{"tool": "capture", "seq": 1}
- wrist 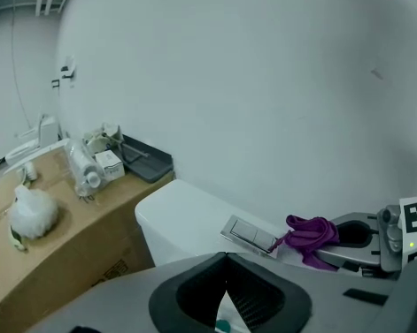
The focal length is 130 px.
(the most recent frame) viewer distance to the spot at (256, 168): 29.8 cm
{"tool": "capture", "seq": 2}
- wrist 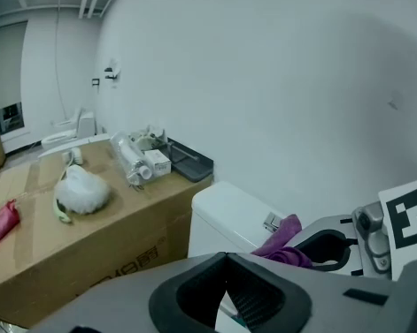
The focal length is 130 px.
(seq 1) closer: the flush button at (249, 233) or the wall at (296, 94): the flush button
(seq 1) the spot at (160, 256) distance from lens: 23.6 cm
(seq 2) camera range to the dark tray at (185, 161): 54.1 cm
